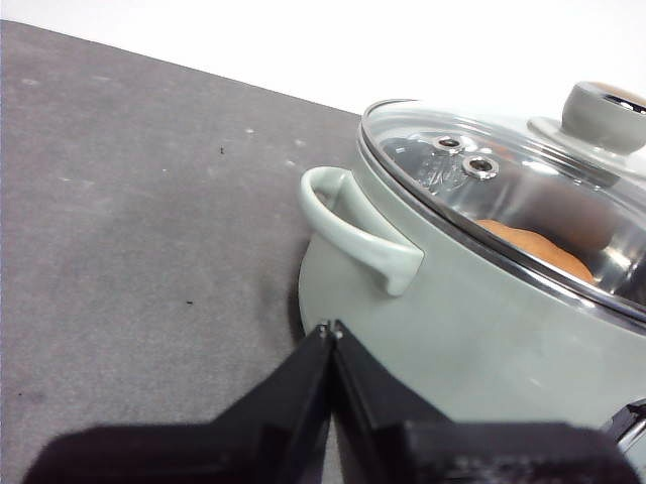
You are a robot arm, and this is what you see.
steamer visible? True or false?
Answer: true
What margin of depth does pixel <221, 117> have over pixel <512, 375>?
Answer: 390 millimetres
